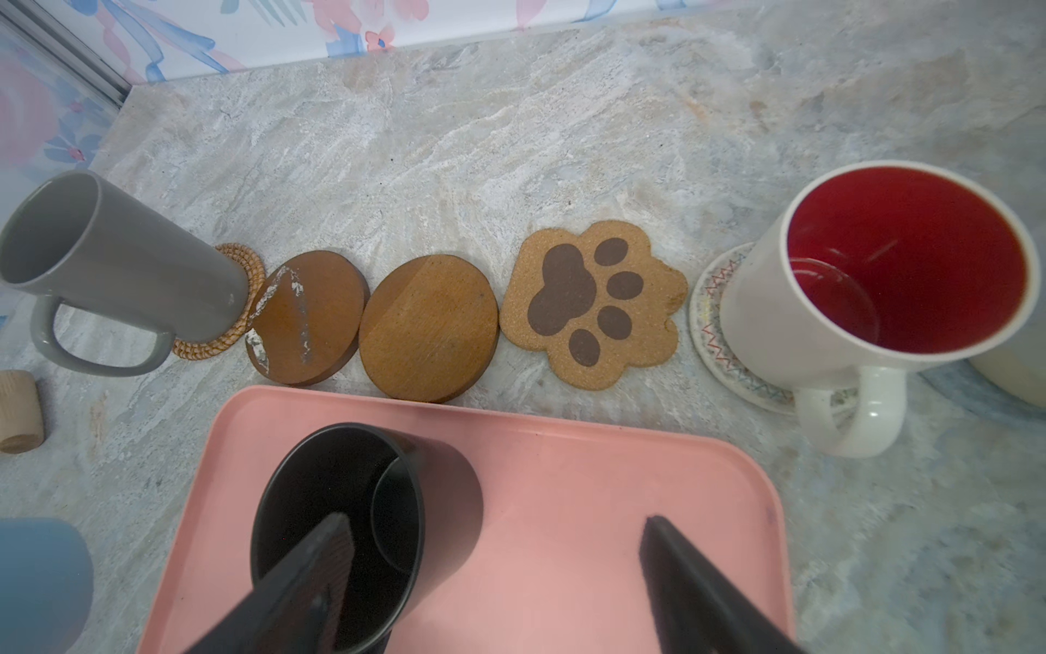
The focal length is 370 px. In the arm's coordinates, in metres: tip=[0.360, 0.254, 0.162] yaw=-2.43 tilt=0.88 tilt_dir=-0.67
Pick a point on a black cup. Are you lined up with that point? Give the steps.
Black cup: at (363, 526)
Going straight down, the gripper lands at: (544, 507)
Error right in the image ≈ -0.111 m
Error up in the image ≈ -0.010 m
Image right, in the arm's axes = (cos(yaw), sin(yaw)) = (cos(-2.43), sin(-2.43)) = (-0.757, -0.653)
Image up, in the arm's axes = (-sin(yaw), cos(yaw)) = (0.653, -0.757)
Move = error right * image right + error up * image up = -0.111 * (-0.757, -0.653) + (-0.010) * (0.653, -0.757) = (0.077, 0.080) m
New position = tip + move = (0.360, 0.254) + (0.077, 0.080) = (0.437, 0.334) m
Length of the move = sqrt(0.077^2 + 0.080^2) = 0.111 m
Lined up (within 0.02 m)? 0.111 >= 0.02, so no
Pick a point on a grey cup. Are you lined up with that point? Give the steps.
Grey cup: at (113, 255)
Going straight down, the gripper lands at: (544, 507)
Error right in the image ≈ -0.251 m
Error up in the image ≈ 0.140 m
Image right, in the arm's axes = (cos(yaw), sin(yaw)) = (cos(-2.43), sin(-2.43)) = (-0.757, -0.653)
Image up, in the arm's axes = (-sin(yaw), cos(yaw)) = (0.653, -0.757)
Move = error right * image right + error up * image up = -0.251 * (-0.757, -0.653) + 0.140 * (0.653, -0.757) = (0.281, 0.058) m
New position = tip + move = (0.360, 0.254) + (0.281, 0.058) = (0.641, 0.312) m
Length of the move = sqrt(0.281^2 + 0.058^2) = 0.287 m
Lined up (within 0.02 m)? 0.287 >= 0.02, so no
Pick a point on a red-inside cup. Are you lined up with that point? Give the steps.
Red-inside cup: at (883, 271)
Going straight down, the gripper lands at: (544, 507)
Error right in the image ≈ 0.191 m
Error up in the image ≈ 0.108 m
Image right, in the arm's axes = (cos(yaw), sin(yaw)) = (cos(-2.43), sin(-2.43)) = (-0.757, -0.653)
Image up, in the arm's axes = (-sin(yaw), cos(yaw)) = (0.653, -0.757)
Move = error right * image right + error up * image up = 0.191 * (-0.757, -0.653) + 0.108 * (0.653, -0.757) = (-0.074, -0.206) m
New position = tip + move = (0.360, 0.254) + (-0.074, -0.206) = (0.286, 0.048) m
Length of the move = sqrt((-0.074)^2 + (-0.206)^2) = 0.219 m
Lined up (within 0.02 m)? 0.219 >= 0.02, so no
